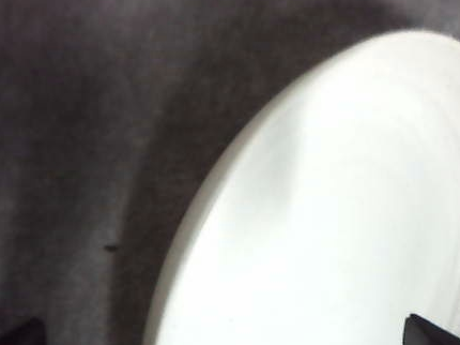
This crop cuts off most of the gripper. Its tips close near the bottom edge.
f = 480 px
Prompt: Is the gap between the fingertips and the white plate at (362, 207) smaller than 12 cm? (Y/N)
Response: Y

